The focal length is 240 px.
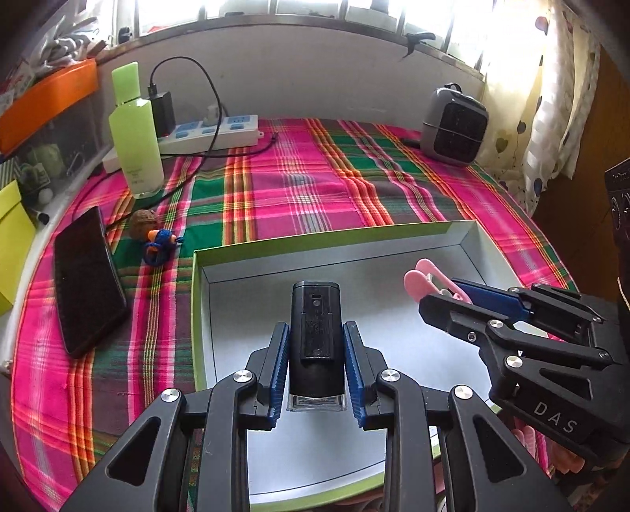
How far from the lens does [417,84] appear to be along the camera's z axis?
0.422 meters

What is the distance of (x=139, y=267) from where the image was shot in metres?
0.164

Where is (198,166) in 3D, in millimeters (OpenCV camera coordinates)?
(-145, -126, 257)

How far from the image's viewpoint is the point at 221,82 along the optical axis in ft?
1.144

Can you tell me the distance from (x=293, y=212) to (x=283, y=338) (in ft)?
0.455

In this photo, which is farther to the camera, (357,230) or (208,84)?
(208,84)

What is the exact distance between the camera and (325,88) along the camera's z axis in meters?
0.412

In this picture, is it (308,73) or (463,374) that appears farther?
(308,73)

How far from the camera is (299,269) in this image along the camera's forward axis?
0.176 m

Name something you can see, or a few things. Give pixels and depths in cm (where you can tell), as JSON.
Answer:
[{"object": "box", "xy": [199, 315], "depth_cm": 12.4}, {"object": "phone", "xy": [89, 282]}, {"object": "green bottle", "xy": [136, 138], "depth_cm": 16.6}, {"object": "black block", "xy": [315, 331], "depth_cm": 10.9}]

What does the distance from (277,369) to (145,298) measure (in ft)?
0.432

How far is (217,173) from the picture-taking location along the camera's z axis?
246 mm

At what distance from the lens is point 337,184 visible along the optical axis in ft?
0.813

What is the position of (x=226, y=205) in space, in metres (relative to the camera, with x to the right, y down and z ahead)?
(-0.083, -0.059, 0.214)

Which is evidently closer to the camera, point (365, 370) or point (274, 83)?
point (365, 370)

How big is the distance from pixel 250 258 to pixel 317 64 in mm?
463

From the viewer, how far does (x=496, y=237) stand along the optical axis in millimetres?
240

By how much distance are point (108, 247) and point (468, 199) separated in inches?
16.97
